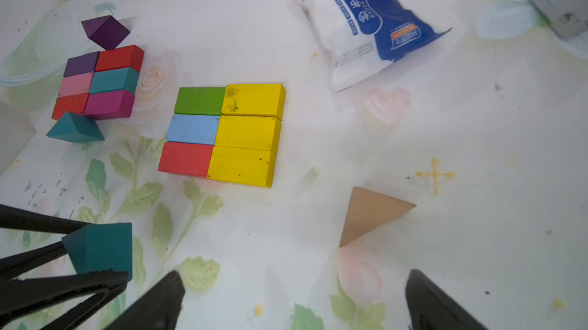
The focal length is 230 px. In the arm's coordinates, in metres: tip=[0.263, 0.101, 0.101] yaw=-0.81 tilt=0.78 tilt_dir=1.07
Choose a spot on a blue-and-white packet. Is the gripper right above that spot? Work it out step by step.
Blue-and-white packet: pixel (361, 10)
Where the gripper would land: (328, 250)
Gap right in the image ≈ 0.039 m
Gap up in the image ≈ 0.180 m
Image right, in the arm's axes = (cos(yaw), sin(yaw)) = (cos(-0.81), sin(-0.81)) = (0.689, -0.724)
Image up, in the arm's axes = (-sin(yaw), cos(yaw)) = (0.724, 0.689)
Move = gap right × image right + gap up × image up = 0.039 × (0.689, -0.724) + 0.180 × (0.724, 0.689) = (0.157, 0.096) m
Target = tip + move = (0.263, 0.101) + (0.157, 0.096) = (0.420, 0.197) m
Length of the move = √(0.157² + 0.096²) = 0.184 m
Lined up (within 0.02 m)? 0.184 ≥ 0.02, so no
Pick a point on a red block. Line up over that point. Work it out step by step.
Red block: pixel (184, 157)
Where the gripper would land: (328, 250)
Gap right in the image ≈ -0.139 m
Gap up in the image ≈ 0.077 m
Image right, in the arm's axes = (cos(yaw), sin(yaw)) = (cos(-0.81), sin(-0.81)) = (0.689, -0.724)
Image up, in the arm's axes = (-sin(yaw), cos(yaw)) = (0.724, 0.689)
Move = gap right × image right + gap up × image up = -0.139 × (0.689, -0.724) + 0.077 × (0.724, 0.689) = (-0.040, 0.154) m
Target = tip + move = (0.263, 0.101) + (-0.040, 0.154) = (0.223, 0.255) m
Length of the move = √((-0.040)² + 0.154²) = 0.159 m
Lined up already (within 0.02 m)? 0.159 ≥ 0.02, so no
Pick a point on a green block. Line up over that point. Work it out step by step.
Green block: pixel (199, 100)
Where the gripper would land: (328, 250)
Gap right in the image ≈ -0.129 m
Gap up in the image ≈ 0.135 m
Image right, in the arm's axes = (cos(yaw), sin(yaw)) = (cos(-0.81), sin(-0.81)) = (0.689, -0.724)
Image up, in the arm's axes = (-sin(yaw), cos(yaw)) = (0.724, 0.689)
Move = gap right × image right + gap up × image up = -0.129 × (0.689, -0.724) + 0.135 × (0.724, 0.689) = (0.009, 0.186) m
Target = tip + move = (0.263, 0.101) + (0.009, 0.186) = (0.272, 0.287) m
Length of the move = √(0.009² + 0.186²) = 0.186 m
Lined up already (within 0.02 m)? 0.186 ≥ 0.02, so no
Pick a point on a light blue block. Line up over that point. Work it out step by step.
Light blue block: pixel (192, 129)
Where the gripper would land: (328, 250)
Gap right in the image ≈ -0.133 m
Gap up in the image ≈ 0.105 m
Image right, in the arm's axes = (cos(yaw), sin(yaw)) = (cos(-0.81), sin(-0.81)) = (0.689, -0.724)
Image up, in the arm's axes = (-sin(yaw), cos(yaw)) = (0.724, 0.689)
Move = gap right × image right + gap up × image up = -0.133 × (0.689, -0.724) + 0.105 × (0.724, 0.689) = (-0.016, 0.169) m
Target = tip + move = (0.263, 0.101) + (-0.016, 0.169) = (0.247, 0.270) m
Length of the move = √((-0.016)² + 0.169²) = 0.170 m
Lined up already (within 0.02 m)? 0.170 ≥ 0.02, so no
